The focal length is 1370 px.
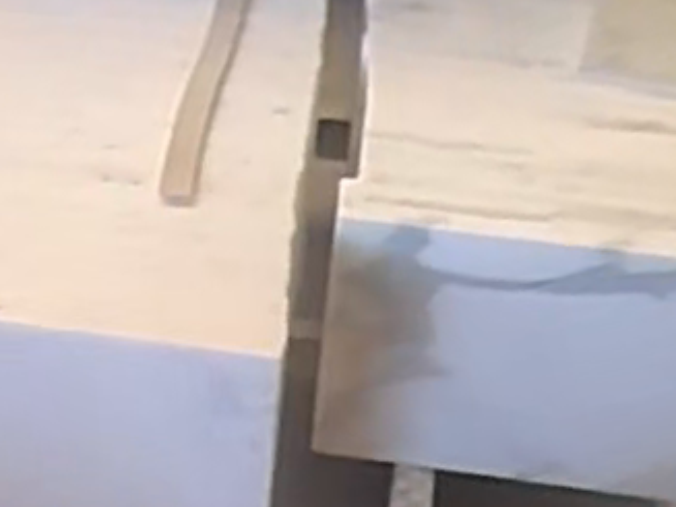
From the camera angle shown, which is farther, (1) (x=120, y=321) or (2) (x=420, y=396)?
(2) (x=420, y=396)

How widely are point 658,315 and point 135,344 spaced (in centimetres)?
54.7

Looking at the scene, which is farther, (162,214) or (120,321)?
(162,214)

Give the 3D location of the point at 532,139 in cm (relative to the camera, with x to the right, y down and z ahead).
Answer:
(21.0, -12.2, 153.8)

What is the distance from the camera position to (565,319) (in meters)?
1.460

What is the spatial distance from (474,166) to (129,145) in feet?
1.241

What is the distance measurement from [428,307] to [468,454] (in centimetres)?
20.1

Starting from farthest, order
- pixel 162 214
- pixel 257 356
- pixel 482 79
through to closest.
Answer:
pixel 482 79 > pixel 162 214 > pixel 257 356

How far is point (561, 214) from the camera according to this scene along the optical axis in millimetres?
1465

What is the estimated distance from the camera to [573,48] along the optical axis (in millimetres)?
1657

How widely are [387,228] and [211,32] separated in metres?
0.406

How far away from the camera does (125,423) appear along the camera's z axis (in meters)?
1.368

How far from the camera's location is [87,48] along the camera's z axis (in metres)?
1.684

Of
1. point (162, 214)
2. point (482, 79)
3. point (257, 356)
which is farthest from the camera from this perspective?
point (482, 79)

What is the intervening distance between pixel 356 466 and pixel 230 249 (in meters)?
0.322

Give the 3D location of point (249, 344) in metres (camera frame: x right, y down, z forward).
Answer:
(-0.085, 0.087, 1.298)

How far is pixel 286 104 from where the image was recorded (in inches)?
61.27

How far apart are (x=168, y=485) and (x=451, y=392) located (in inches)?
13.01

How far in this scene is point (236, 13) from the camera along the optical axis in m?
1.678

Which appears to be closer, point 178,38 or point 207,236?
point 207,236

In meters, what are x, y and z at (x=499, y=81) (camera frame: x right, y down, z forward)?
(0.184, -0.196, 1.631)

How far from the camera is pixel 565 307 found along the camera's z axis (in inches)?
57.21

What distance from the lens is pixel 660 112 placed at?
5.290 ft
